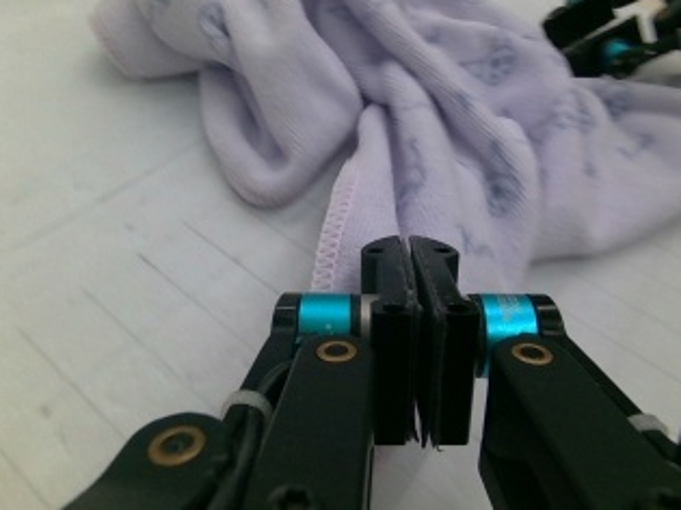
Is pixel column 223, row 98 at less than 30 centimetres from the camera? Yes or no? Yes.
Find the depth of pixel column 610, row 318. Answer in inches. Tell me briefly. The z-distance from the camera to pixel column 610, row 318 is 6.4 inches.
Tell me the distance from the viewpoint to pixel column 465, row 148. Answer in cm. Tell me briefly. Pixel column 465, row 148 sits 16.7 centimetres from the camera.
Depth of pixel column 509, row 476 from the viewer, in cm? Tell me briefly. The camera is separated from pixel column 509, row 476 by 6.8 centimetres.
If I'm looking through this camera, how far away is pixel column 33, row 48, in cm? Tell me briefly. Pixel column 33, row 48 is at a depth of 23.7 centimetres.
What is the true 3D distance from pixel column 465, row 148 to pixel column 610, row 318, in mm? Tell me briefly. Pixel column 465, row 148 and pixel column 610, row 318 are 80 millimetres apart.
